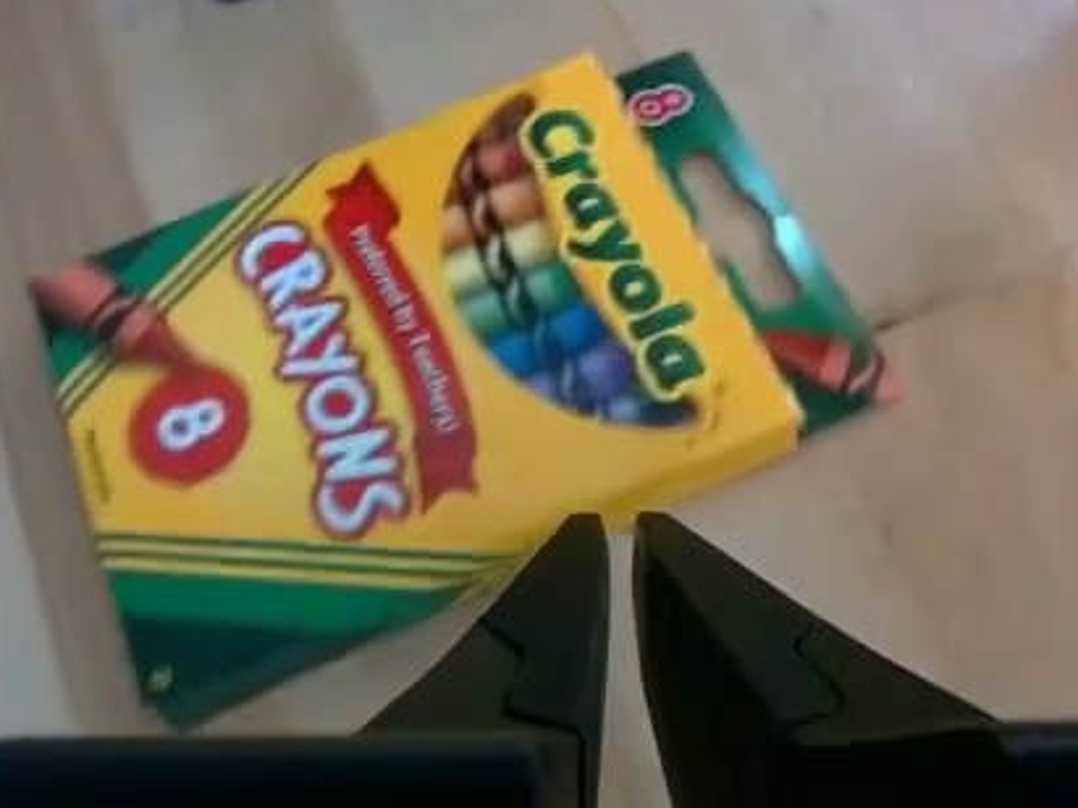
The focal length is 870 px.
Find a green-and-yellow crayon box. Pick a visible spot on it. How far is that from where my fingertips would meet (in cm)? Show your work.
Where the fingertips would meet: pixel (637, 564), depth ≈ 10.9 cm
Green-and-yellow crayon box: pixel (418, 355), depth ≈ 12.3 cm
Ahead = object depth - fingertip depth = 12.3 - 10.9 = 1.4 cm
Right of the fingertips ≈ -3.0 cm
Down from the fingertips ≈ -2.7 cm
Distance = √(ahead² + right² + down²) = √(1.4² + (-3.0)² + (-2.7)²) = 4.3 cm
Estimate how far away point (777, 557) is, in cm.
12.0
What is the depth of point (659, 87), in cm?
14.5
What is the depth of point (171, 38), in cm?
15.9
